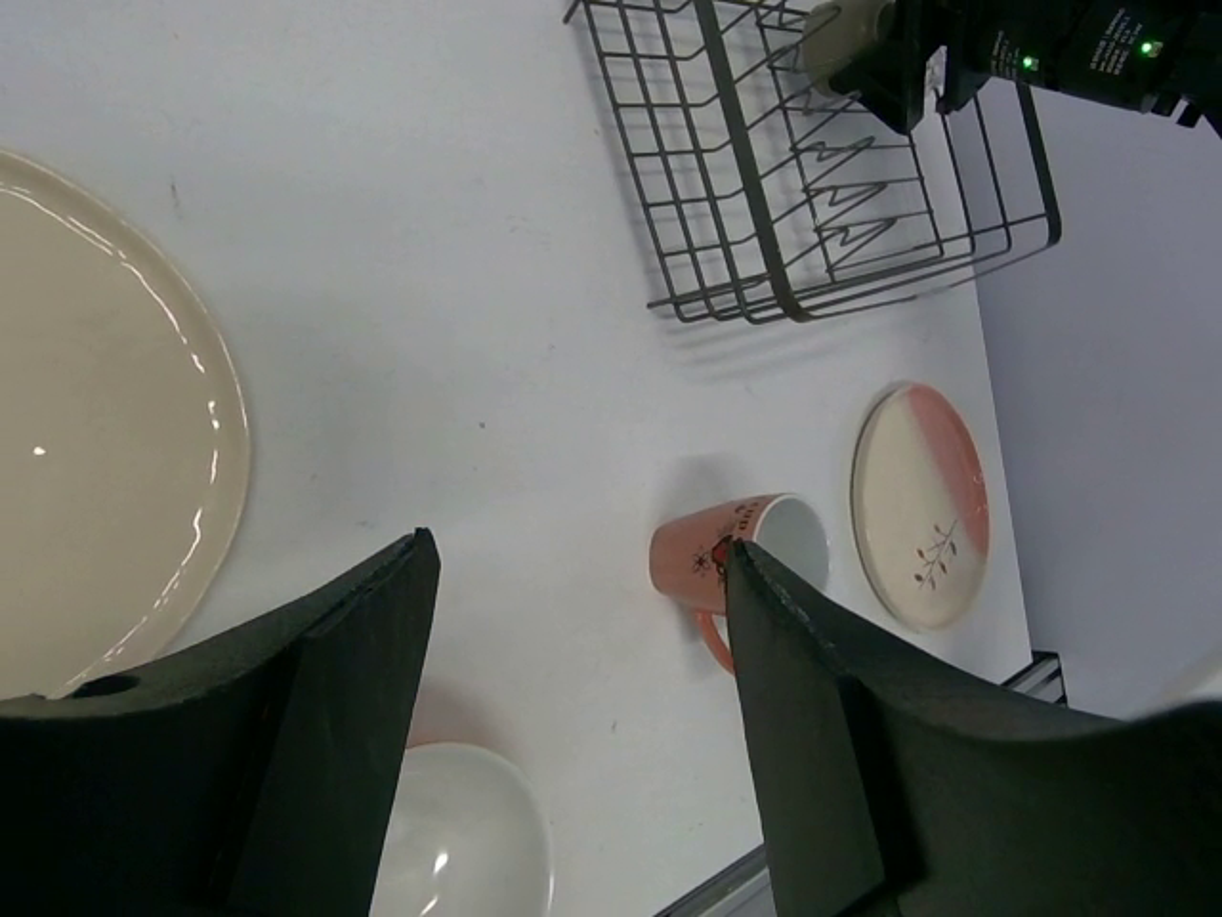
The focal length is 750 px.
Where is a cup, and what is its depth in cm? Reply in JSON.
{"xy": [690, 549], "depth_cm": 40.7}
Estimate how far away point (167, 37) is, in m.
0.302
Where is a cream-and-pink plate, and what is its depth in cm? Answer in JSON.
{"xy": [919, 476], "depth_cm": 63.7}
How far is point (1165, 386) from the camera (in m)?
0.688
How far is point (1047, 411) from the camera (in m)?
0.765
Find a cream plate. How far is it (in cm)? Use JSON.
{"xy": [125, 453], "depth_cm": 27.3}
